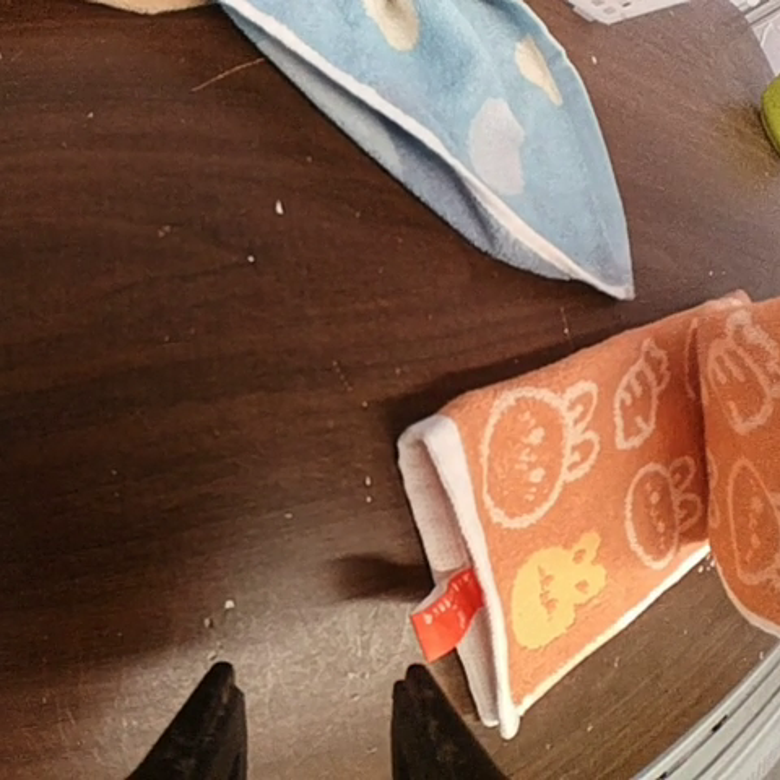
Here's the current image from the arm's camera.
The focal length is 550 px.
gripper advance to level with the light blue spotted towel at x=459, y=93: 15.0 centimetres
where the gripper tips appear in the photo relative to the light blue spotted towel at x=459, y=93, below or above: below
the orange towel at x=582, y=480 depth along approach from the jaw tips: 10.6 centimetres
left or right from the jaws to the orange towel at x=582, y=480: right
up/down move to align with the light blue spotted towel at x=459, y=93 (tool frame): up: 12.1 centimetres
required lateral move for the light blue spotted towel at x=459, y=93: right
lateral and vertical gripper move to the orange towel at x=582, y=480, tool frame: right: 10.4 centimetres, down: 2.1 centimetres
